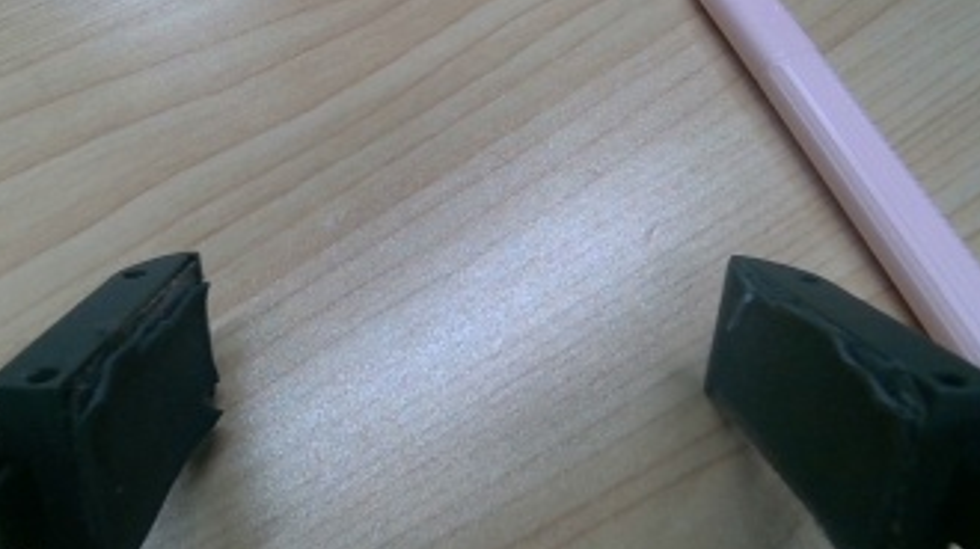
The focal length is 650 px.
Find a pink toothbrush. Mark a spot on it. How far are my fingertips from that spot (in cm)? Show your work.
Where the fingertips would meet: at (479, 314), depth ≈ 11.2 cm
Pink toothbrush: at (871, 191), depth ≈ 11.7 cm
Forward = object depth - fingertip depth = 11.7 - 11.2 = 0.5 cm
Right of the fingertips ≈ 7.2 cm
Down from the fingertips ≈ -2.2 cm
Total distance = √(forward² + right² + down²) = √(0.5² + 7.2² + (-2.2)²) = 7.5 cm
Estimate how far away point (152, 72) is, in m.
0.130
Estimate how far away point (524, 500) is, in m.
0.097
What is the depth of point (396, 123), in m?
0.126
